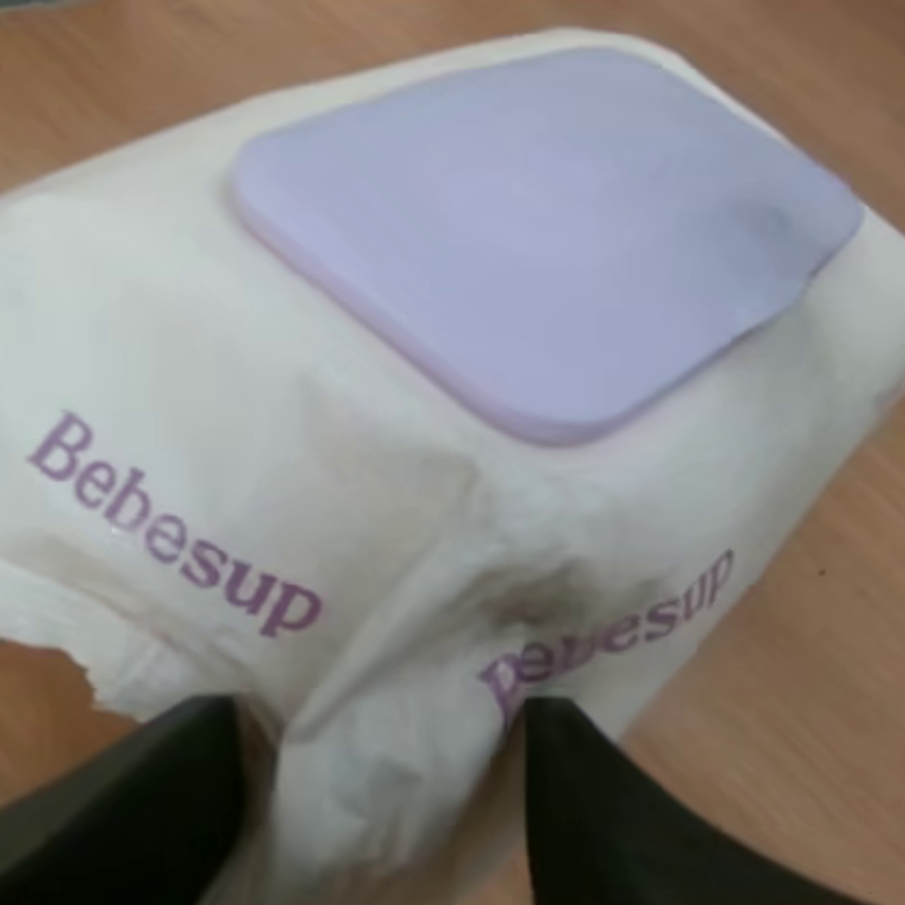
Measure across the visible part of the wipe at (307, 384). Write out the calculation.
Real span: about 11.8 cm
Edges: (78, 168), (644, 702)
Span in pixels = sqrt((644 - 78)^2 + (702 - 168)^2) = 778 px
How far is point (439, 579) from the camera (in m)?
0.099
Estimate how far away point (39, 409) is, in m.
0.110
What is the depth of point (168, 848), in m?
0.092
